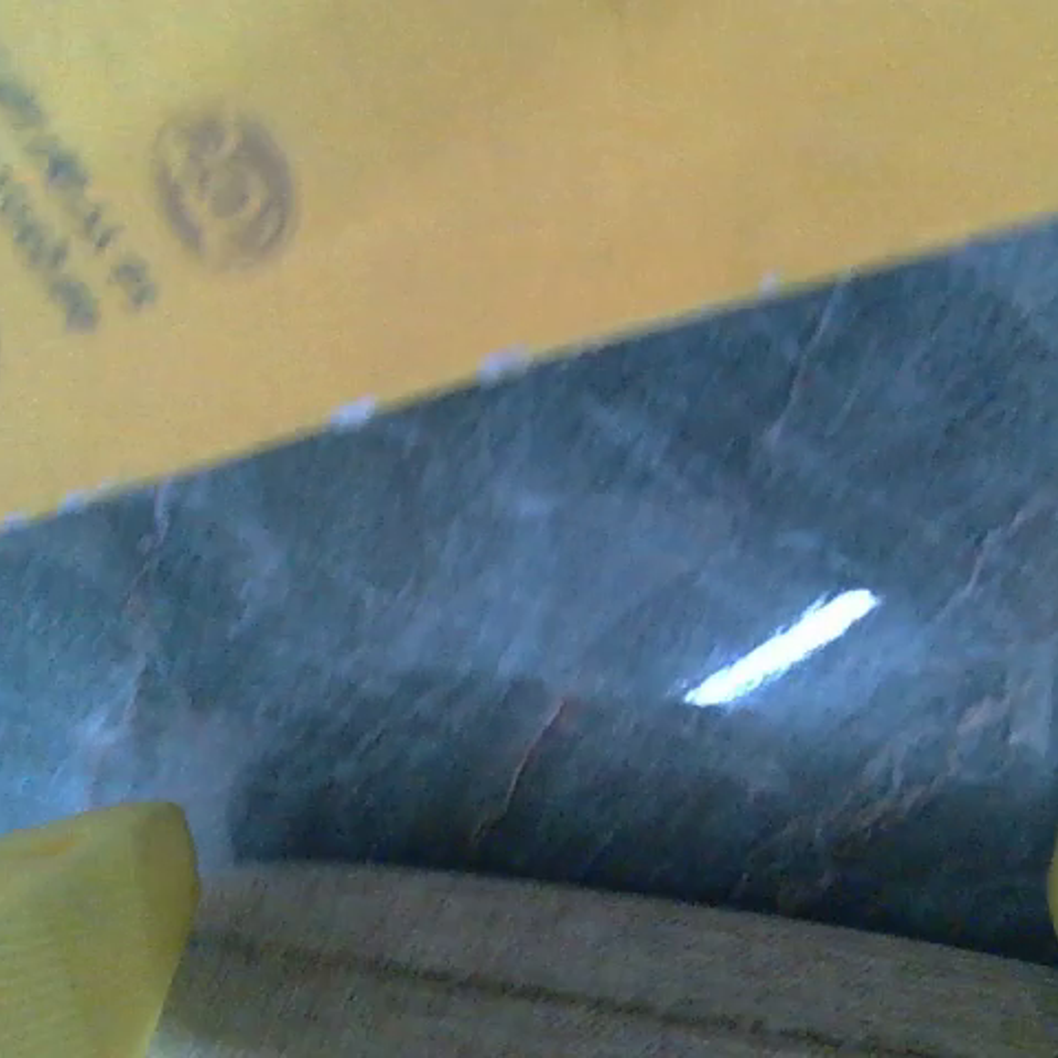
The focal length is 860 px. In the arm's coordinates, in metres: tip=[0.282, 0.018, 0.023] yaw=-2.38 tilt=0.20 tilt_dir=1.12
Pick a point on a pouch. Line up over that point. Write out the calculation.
Pouch: at (613, 979)
Spot straight below the gripper: (639, 781)
Gap right in the picture ≈ 0.000 m
Gap up in the picture ≈ -0.012 m
Picture right, in the arm's axes = (cos(yaw), sin(yaw)) = (cos(-2.38), sin(-2.38)) = (-0.724, -0.690)
Picture up, in the arm's axes = (-sin(yaw), cos(yaw)) = (0.690, -0.724)
Move = gap right * picture right + gap up * picture up = 0.000 * (-0.724, -0.690) + (-0.012) * (0.690, -0.724) = (-0.008, 0.009) m
Target = tip + move = (0.282, 0.018) + (-0.008, 0.009) = (0.274, 0.027) m
Length of the move = sqrt((-0.008)^2 + 0.009^2) = 0.012 m
Lined up before moving (within 0.02 m)? 0.012 < 0.02, so yes
